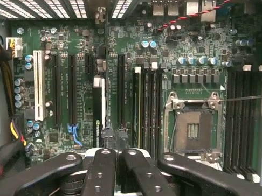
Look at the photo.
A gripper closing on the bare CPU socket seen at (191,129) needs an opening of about 48 millimeters.
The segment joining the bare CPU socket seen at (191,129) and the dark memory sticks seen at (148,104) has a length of 66 millimeters.
